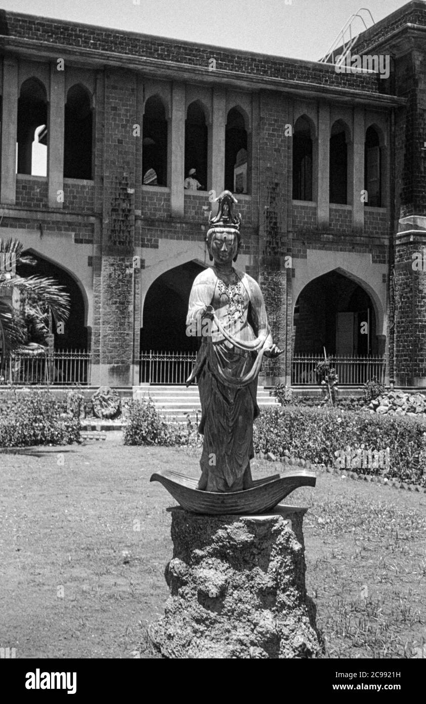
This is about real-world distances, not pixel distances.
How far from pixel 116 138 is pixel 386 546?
14481 millimetres

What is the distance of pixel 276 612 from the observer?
188 inches

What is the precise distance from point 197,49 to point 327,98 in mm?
3736

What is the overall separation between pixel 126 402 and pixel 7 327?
4.39 m

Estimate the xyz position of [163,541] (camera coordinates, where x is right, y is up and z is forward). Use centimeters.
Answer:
(-48, -182, 788)

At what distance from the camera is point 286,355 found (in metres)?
21.2

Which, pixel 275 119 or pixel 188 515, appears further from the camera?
pixel 275 119

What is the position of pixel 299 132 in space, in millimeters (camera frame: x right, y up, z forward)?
(2542, 6464, 24078)

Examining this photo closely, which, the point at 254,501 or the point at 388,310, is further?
the point at 388,310

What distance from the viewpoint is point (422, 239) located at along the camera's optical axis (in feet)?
71.7

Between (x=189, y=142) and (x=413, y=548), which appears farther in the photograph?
(x=189, y=142)

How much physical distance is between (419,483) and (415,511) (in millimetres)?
2101

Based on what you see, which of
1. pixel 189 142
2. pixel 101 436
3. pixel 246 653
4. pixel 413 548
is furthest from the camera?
pixel 189 142

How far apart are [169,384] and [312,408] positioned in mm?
6416

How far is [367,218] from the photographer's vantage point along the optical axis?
73.9 feet

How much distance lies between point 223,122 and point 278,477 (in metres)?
17.2

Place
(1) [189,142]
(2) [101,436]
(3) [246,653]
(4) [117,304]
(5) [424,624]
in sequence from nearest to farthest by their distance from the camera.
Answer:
(3) [246,653] → (5) [424,624] → (2) [101,436] → (4) [117,304] → (1) [189,142]

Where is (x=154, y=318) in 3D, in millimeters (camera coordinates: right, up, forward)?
(-1783, 1026, 24922)

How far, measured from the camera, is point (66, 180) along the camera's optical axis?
19734mm

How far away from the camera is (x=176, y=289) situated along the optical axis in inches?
957

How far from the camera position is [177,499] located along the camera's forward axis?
17.0ft

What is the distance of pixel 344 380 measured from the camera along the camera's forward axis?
22.1 m

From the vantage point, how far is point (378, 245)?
74.0 feet
